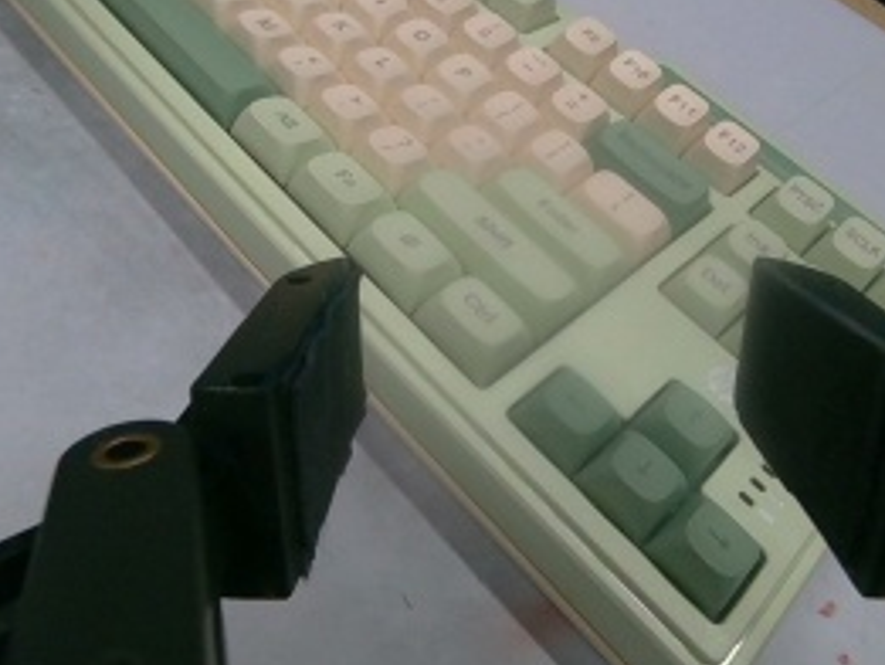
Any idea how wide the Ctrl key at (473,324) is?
My estimate is 22 mm.

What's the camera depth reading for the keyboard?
I'd estimate 201 mm.

